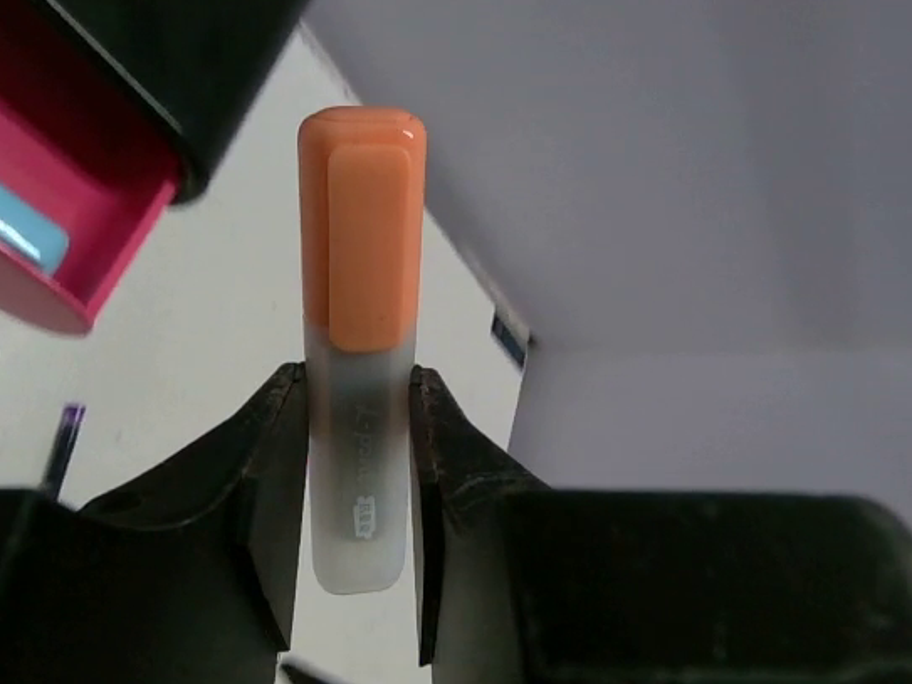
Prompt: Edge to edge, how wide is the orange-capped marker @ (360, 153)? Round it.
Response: around 0.02 meters

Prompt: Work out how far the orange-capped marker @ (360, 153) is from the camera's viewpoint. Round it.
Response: around 0.11 meters

